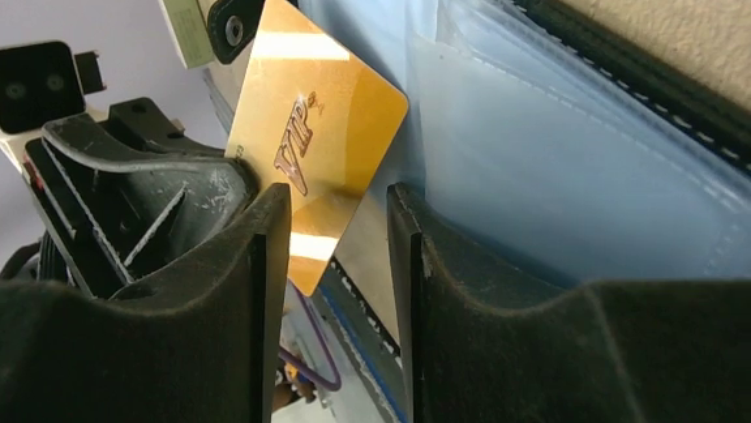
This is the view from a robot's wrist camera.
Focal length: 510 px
Input: fingers to the small white-and-red box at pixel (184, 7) how far
Output: About 16.7 inches from the small white-and-red box.
Input: Where does the gold credit card sit laterally compared with the fingertips?
Output: Approximately 0.3 inches to the left.
Input: How far in the gripper's pointing direction does the gold credit card lie beyond the fingertips?
Output: Still 0.5 inches.
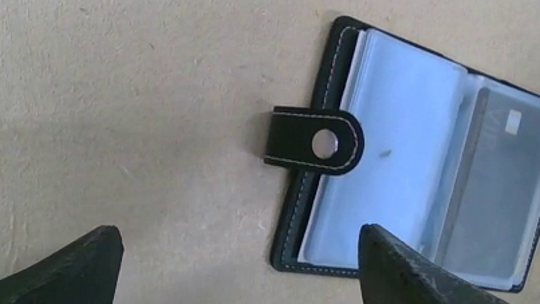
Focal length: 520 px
Input: fingers to the card holder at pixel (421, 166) how far
Output: About 4.2 inches from the card holder.
Input: Where does the credit card sit laterally compared with the fingertips?
Output: Approximately 4.6 inches to the right.
Input: How far in the gripper's pointing direction does the credit card lie beyond the fingertips?
Output: Still 2.8 inches.
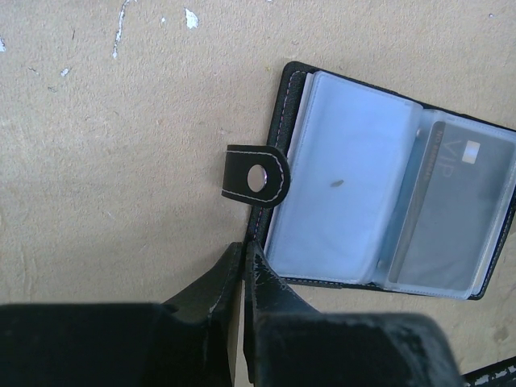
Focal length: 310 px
Input: fingers to the grey card at pixel (459, 210) how far
Output: About 4.6 inches from the grey card at pixel (459, 210).
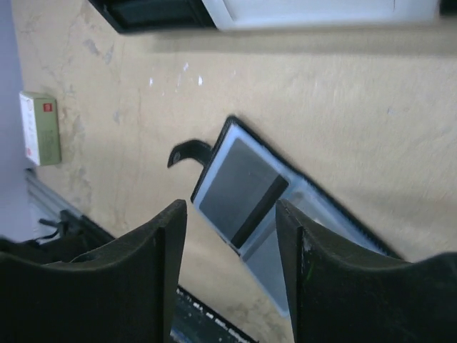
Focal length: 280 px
Input: fingers to the tray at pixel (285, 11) how far
Output: About 4.2 inches from the tray.
